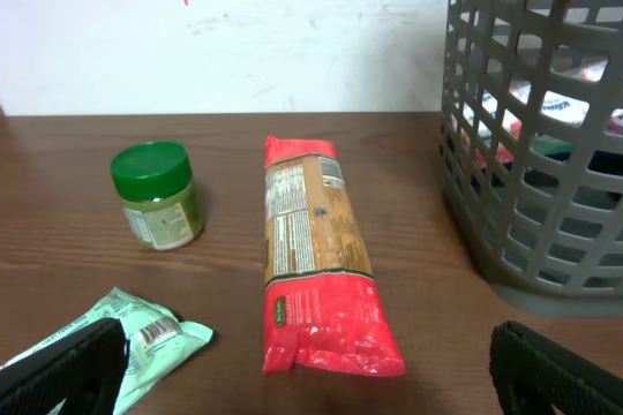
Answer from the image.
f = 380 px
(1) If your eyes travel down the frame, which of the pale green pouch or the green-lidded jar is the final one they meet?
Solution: the pale green pouch
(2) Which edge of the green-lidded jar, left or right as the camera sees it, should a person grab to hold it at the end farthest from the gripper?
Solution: left
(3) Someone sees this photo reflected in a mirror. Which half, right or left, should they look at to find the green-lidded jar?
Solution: right
